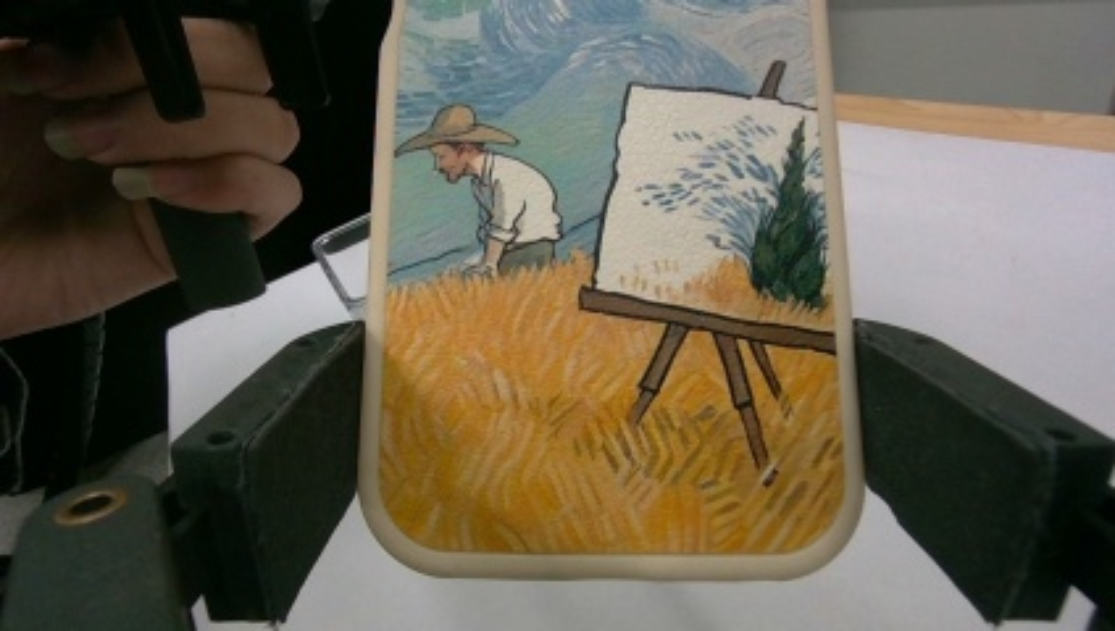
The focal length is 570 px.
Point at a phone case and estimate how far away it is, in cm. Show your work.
Pixel: (608, 382)
Opposite edges: (369, 289), (848, 289)
Size in pixels = 848 - 369 = 479 px
Actual size: about 7.1 cm
Distance = focal length * actual size / size in pixels = 570 * 7.1 / 479 = 8.4 cm
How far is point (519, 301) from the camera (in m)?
0.084
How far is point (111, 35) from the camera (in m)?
0.148
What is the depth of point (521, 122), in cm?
8.7
